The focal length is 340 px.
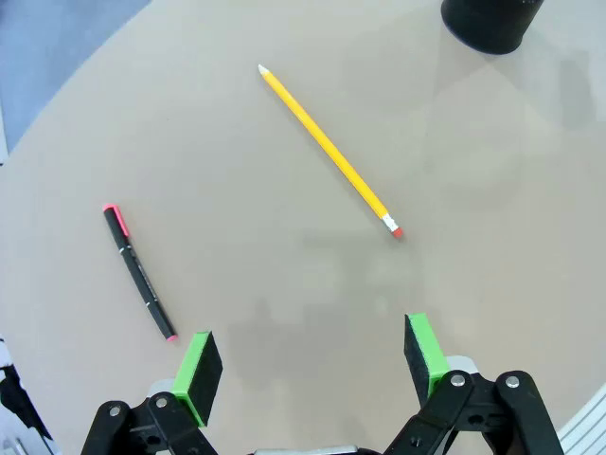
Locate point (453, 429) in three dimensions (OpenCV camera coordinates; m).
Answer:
(0.041, 0.054, 0.078)

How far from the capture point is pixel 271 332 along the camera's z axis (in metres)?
0.251

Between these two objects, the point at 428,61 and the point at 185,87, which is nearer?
the point at 428,61

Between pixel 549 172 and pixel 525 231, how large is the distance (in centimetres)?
5.6

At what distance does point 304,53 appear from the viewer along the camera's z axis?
0.271 m

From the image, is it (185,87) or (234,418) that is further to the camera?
(185,87)

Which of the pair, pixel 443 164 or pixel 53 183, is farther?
pixel 53 183

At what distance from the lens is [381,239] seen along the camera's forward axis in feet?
0.808

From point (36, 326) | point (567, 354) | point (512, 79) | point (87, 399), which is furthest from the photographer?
point (36, 326)

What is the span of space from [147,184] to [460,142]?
0.873 feet

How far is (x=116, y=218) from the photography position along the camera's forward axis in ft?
0.905

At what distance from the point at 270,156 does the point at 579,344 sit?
304 mm

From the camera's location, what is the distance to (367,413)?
233mm

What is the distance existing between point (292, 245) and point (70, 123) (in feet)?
0.959

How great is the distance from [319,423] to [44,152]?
0.407m

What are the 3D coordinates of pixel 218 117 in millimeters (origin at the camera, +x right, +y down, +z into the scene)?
(-75, -101, 277)

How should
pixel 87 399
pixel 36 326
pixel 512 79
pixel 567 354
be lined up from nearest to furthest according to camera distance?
pixel 567 354 → pixel 512 79 → pixel 87 399 → pixel 36 326

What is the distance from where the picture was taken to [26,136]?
326 mm

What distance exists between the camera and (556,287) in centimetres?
21.9

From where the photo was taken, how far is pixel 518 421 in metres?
0.070

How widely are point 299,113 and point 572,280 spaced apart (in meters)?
0.262

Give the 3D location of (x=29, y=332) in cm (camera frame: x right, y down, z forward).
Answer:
(-31.9, 11.3, 29.4)

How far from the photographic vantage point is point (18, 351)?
29.6cm
